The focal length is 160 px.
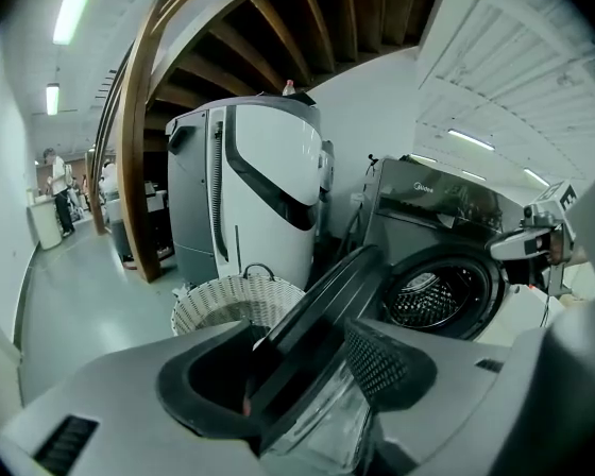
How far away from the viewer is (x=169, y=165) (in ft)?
1.877

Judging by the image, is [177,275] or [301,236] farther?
[177,275]

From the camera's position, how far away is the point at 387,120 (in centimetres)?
140.5

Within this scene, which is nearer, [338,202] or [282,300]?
[282,300]

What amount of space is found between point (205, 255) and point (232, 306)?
0.253 m

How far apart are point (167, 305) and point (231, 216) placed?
2.905ft

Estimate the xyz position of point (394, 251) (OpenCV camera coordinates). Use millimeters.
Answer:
(255, 34, 382)

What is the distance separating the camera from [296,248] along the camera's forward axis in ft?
2.065

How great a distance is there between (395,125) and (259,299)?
2.092m

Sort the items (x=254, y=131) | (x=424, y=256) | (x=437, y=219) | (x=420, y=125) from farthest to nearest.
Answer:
(x=420, y=125)
(x=254, y=131)
(x=424, y=256)
(x=437, y=219)

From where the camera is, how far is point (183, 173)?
560 millimetres

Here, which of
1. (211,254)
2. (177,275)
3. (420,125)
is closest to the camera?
(211,254)

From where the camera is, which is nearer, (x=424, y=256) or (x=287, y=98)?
(x=424, y=256)

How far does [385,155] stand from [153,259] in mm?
2434

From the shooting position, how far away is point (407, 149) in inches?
57.85

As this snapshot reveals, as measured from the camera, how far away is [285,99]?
0.478 meters

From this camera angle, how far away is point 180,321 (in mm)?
409

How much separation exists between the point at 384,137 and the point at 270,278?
1.871 m

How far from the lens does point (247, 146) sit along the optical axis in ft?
1.603

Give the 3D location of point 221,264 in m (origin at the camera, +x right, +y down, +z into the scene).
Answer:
(-0.325, 0.110, 0.646)

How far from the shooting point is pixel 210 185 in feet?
1.777

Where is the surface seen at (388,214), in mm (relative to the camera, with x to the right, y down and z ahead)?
(224, -60, 363)

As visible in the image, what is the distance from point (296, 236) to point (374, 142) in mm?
1631
